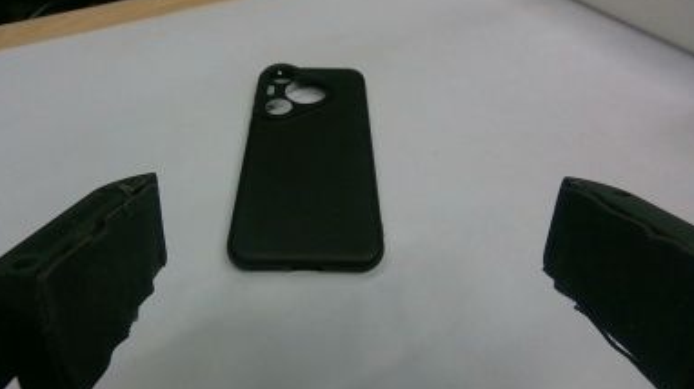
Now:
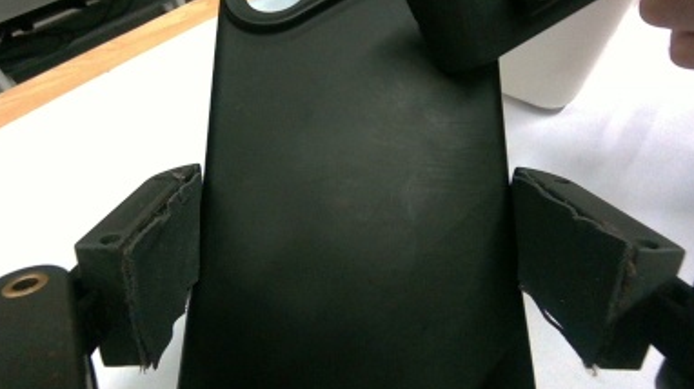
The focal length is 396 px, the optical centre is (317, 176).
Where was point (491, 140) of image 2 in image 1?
moved
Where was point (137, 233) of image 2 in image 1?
on the gripper
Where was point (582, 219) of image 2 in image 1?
on the gripper
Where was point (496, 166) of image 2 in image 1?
moved
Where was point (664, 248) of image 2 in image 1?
on the gripper
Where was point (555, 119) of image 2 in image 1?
out of view
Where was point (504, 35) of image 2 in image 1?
moved
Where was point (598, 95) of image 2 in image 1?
out of view
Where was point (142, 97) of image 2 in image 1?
out of view
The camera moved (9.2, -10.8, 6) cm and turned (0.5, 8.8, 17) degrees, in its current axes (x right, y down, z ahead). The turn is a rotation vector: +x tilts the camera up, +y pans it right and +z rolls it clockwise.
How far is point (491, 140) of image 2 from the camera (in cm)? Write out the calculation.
Match in image 1: it moved, so can't triangulate
Depth by eye ≈ 9.8 cm
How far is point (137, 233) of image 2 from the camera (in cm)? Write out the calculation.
Match in image 1: it moves with the camera, so can't triangulate
Depth by eye ≈ 6.9 cm
